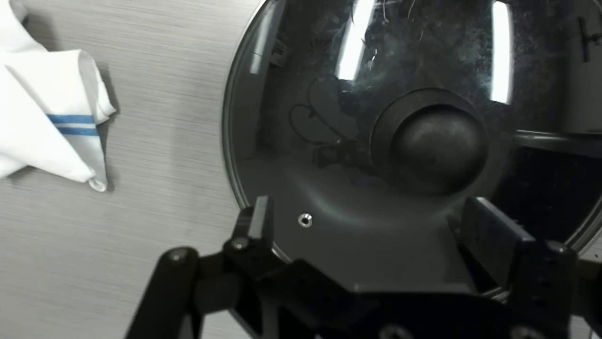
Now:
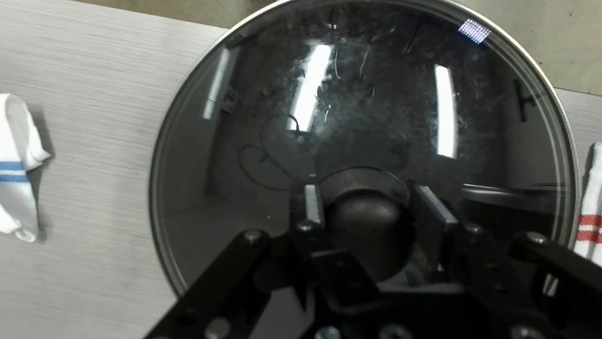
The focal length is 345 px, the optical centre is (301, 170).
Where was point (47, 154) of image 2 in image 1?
[113, 109]
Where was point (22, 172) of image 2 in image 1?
[93, 125]
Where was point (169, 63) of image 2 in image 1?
[224, 17]
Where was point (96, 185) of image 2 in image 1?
[158, 138]
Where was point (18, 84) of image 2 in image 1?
[84, 42]
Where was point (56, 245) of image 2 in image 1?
[123, 195]
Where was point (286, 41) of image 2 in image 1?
out of view
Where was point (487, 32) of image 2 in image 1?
out of view
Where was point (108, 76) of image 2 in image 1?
[167, 32]
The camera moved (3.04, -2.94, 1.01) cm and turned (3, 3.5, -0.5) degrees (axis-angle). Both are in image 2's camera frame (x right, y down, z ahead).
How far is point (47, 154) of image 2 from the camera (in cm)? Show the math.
In image 1: (113, 109)
Lens distortion: small
Corrected for the turn = (113, 109) rotated by (-3, -3.5, 0.5) degrees = (87, 124)
Shift in x = 87 - 47 = 40 px
Pixels from centre = 87 - 301 = -214 px
Depth = (focal length · move right - pixels from centre · move ahead) / shift = (345 · 3.04 - (-214) · 1.01) / 40 = (1048.8 - (-216.14)) / 40 = 1264.94 / 40 = 31.6 cm
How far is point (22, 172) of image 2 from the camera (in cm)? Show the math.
In image 1: (93, 125)
Lens distortion: small
Corrected for the turn = (93, 125) rotated by (-3, -3.5, 0.5) degrees = (65, 140)
Shift in x = 65 - 22 = 43 px
Pixels from centre = 65 - 301 = -236 px
Depth = (focal length · move right - pixels from centre · move ahead) / shift = (345 · 3.04 - (-236) · 1.01) / 43 = (1048.8 - (-238.36)) / 43 = 1287.16 / 43 = 29.9 cm
